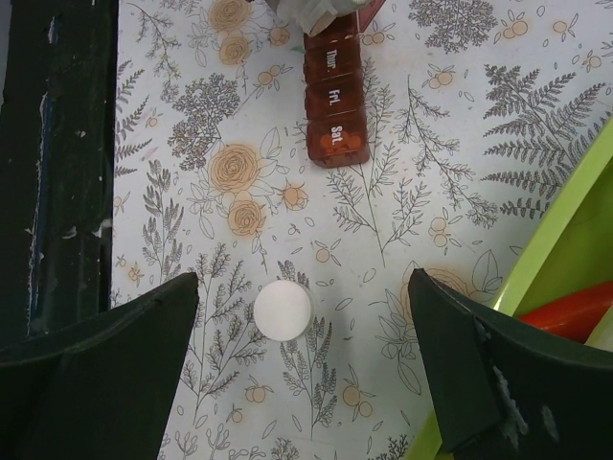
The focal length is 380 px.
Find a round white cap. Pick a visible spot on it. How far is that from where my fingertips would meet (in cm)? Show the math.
Where the fingertips would meet: pixel (303, 282), depth ≈ 14.9 cm
Round white cap: pixel (283, 310), depth ≈ 23.8 cm
Ahead = object depth − fingertip depth = 23.8 − 14.9 = 8.9 cm
Right of the fingertips ≈ -1.4 cm
Down from the fingertips ≈ 2.9 cm
Distance = √(ahead² + right² + down²) = √(8.9² + (-1.4)² + 2.9²) = 9.5 cm
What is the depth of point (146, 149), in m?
0.309
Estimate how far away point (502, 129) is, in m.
0.242
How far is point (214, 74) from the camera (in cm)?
31.0
